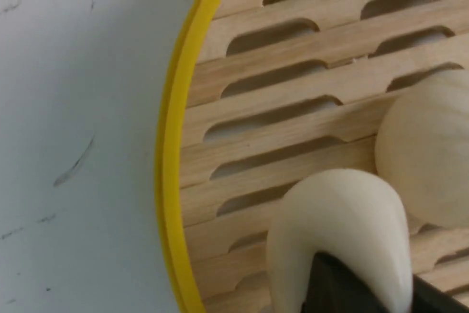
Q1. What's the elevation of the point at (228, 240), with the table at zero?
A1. 32 millimeters.

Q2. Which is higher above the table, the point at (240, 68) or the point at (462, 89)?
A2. The point at (462, 89).

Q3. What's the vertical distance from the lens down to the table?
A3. 193 millimeters.

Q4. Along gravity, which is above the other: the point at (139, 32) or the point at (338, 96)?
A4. The point at (338, 96).

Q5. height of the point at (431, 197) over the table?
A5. 52 millimeters.

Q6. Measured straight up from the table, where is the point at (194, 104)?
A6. 31 millimeters.

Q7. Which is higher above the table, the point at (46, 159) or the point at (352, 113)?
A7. The point at (352, 113).

